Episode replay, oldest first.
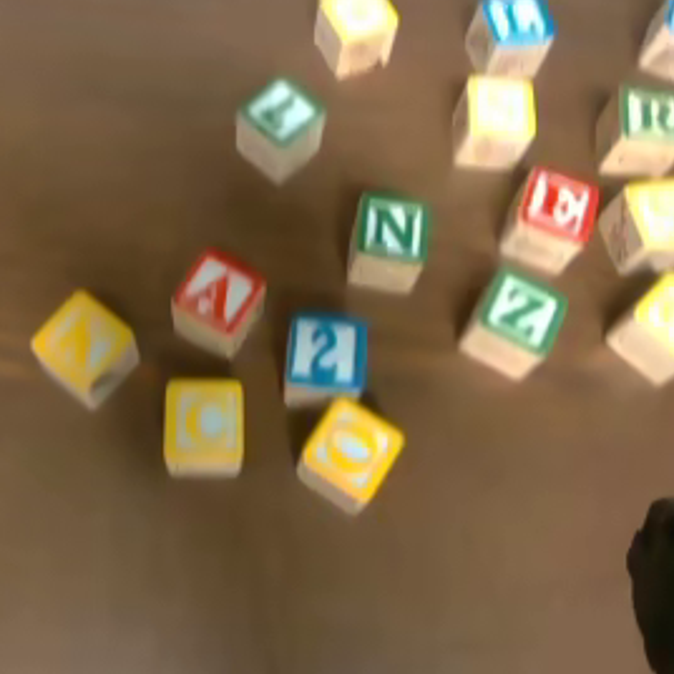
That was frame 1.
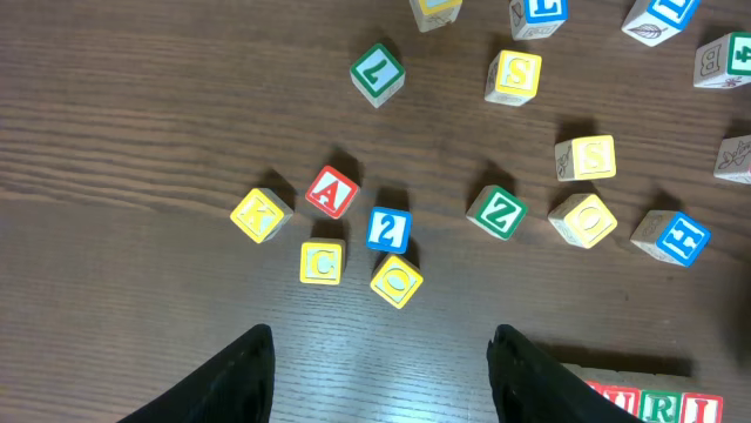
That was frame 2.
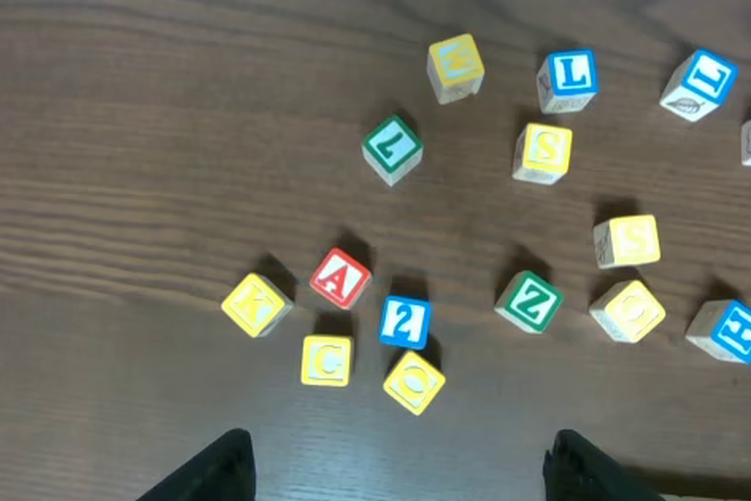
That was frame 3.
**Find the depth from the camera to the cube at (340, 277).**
32.9 cm

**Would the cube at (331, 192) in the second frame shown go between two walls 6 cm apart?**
yep

